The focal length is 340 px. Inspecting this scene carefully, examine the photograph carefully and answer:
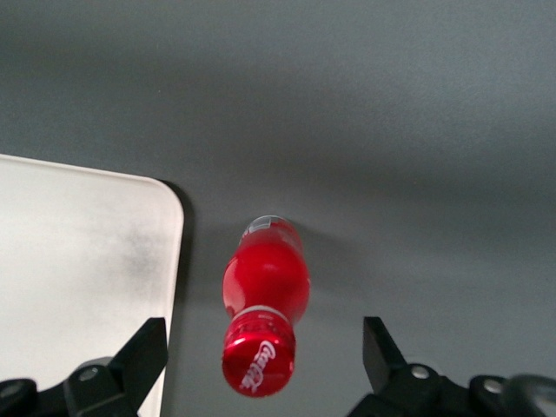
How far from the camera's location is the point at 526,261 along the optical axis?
1.017 ft

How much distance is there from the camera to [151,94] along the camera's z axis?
0.910 feet

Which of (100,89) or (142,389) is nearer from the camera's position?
(142,389)

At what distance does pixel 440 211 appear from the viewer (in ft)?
0.985

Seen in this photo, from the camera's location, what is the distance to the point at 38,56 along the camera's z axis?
0.886 feet

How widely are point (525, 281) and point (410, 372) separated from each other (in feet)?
0.959

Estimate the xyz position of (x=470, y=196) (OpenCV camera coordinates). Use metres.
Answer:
(0.170, -0.011, 0.300)

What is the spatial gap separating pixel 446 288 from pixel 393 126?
0.518 feet

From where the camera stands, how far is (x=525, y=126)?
29.4 centimetres

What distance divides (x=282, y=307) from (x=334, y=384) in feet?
0.651

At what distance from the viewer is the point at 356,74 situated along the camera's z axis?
282 mm

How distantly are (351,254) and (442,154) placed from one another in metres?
0.120

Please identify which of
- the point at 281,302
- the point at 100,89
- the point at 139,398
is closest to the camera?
the point at 139,398

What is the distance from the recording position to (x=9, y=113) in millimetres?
275

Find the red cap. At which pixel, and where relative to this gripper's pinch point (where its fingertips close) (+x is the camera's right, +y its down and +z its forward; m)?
(257, 363), offset (0.001, 0.005, -0.029)

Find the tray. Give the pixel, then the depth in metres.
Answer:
(78, 260), 0.292 metres

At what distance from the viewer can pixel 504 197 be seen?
301 mm

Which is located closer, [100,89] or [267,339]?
[267,339]

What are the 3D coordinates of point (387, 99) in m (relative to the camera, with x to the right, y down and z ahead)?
(0.091, -0.094, 0.286)

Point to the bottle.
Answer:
(265, 281)
